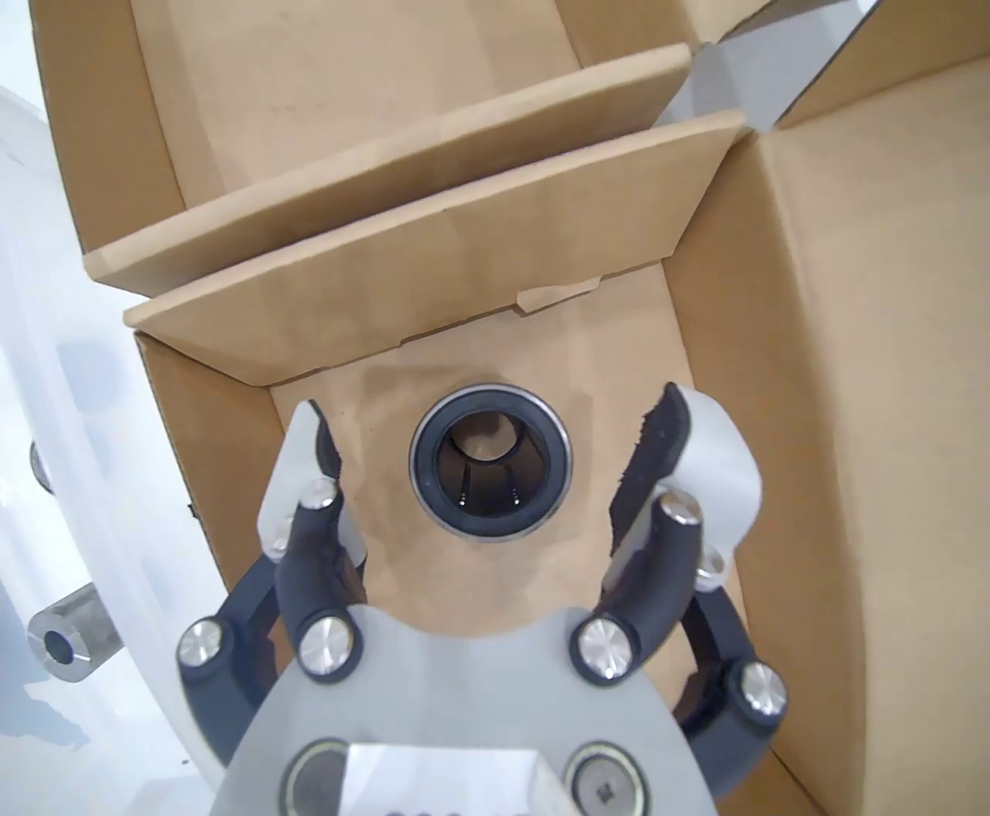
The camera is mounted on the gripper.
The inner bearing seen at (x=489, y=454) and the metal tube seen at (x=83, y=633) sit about 20.5 centimetres from each other.
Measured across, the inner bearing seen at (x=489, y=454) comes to 4.9 centimetres.
